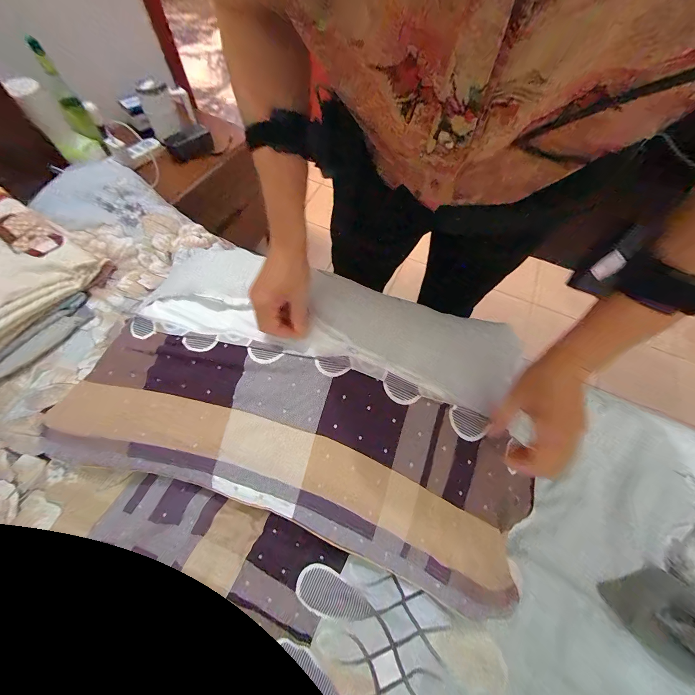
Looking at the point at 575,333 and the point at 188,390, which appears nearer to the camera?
the point at 575,333

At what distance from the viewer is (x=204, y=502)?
435mm

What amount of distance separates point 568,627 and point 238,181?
51.61 inches

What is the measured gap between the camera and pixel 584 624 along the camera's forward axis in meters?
0.371

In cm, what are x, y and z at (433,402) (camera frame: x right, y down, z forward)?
(11.3, 7.1, 38.6)

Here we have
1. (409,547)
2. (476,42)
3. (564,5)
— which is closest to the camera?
(564,5)

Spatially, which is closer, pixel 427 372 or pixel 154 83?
pixel 427 372

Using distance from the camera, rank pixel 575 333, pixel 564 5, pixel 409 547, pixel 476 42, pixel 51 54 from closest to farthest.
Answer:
1. pixel 564 5
2. pixel 476 42
3. pixel 575 333
4. pixel 409 547
5. pixel 51 54

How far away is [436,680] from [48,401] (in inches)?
27.67

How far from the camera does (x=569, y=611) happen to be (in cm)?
37.9

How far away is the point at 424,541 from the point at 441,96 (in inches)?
17.21

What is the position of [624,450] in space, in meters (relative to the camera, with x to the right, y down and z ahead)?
(0.474, 0.176, 0.506)

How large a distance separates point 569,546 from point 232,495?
0.478 m

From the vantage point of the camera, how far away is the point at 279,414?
1.320 ft

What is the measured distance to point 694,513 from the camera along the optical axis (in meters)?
0.437

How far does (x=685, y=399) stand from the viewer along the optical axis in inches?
52.49

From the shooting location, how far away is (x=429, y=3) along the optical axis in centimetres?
15.3

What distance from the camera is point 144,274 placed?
60.1cm

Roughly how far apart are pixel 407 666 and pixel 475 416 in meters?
0.316

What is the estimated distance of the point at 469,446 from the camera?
15.04 inches

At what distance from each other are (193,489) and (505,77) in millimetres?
549

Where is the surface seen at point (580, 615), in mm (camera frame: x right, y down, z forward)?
(297, 342, 377)

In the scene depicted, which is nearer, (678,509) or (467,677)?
(467,677)
